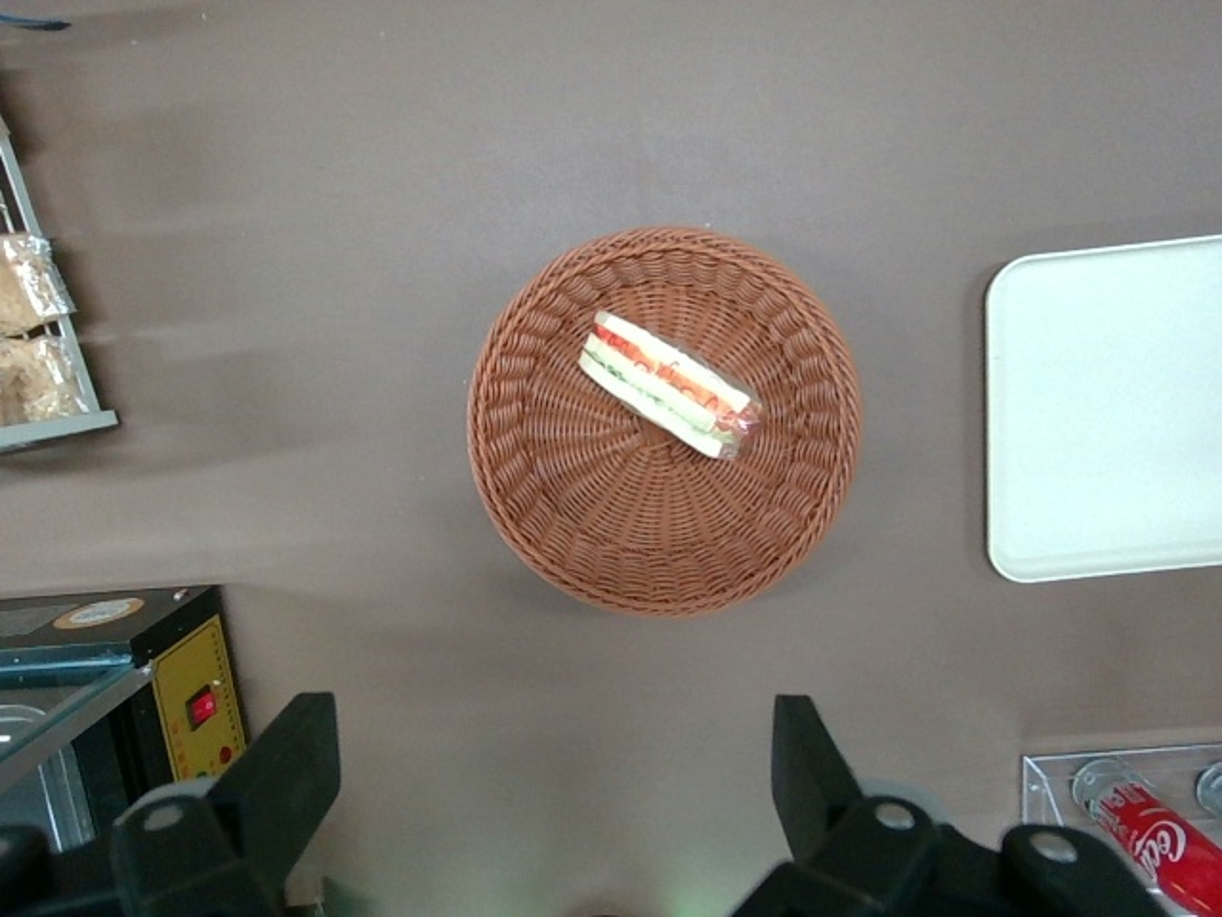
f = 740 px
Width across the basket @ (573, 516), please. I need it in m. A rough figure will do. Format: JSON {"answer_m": 0.29}
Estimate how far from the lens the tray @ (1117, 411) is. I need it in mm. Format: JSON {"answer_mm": 592}
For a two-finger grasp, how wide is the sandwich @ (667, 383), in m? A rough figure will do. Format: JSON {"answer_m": 0.05}
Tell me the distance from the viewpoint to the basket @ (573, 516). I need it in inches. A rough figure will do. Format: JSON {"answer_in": 24}
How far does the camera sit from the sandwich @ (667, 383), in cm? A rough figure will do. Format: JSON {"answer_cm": 51}
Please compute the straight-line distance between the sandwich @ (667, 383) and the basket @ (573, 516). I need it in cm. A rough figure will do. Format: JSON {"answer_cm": 16}
